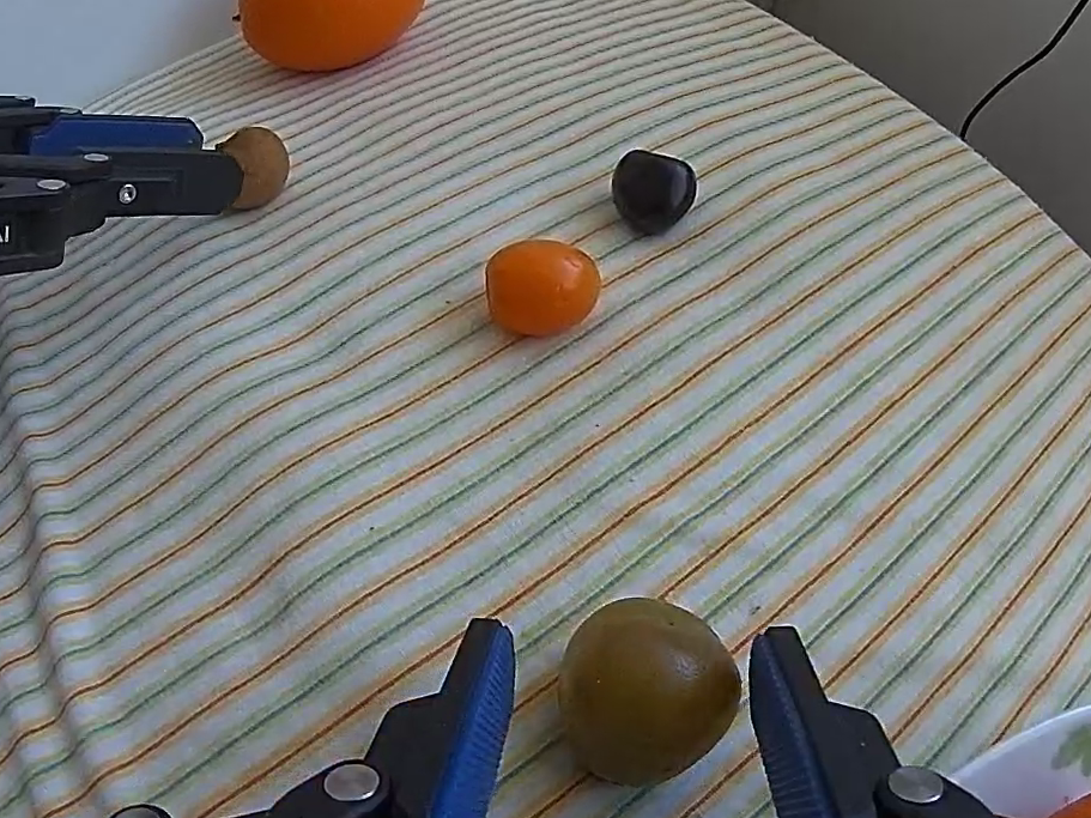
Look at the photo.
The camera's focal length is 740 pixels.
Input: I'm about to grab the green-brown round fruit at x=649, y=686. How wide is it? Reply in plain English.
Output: For the green-brown round fruit at x=649, y=686, the width is 3.2 centimetres.
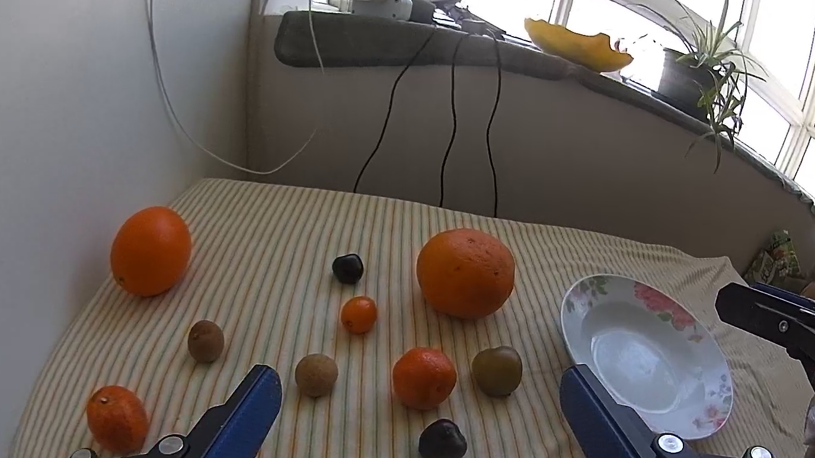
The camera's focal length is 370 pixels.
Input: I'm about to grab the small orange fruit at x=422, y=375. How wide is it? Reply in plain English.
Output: For the small orange fruit at x=422, y=375, the width is 3.7 centimetres.
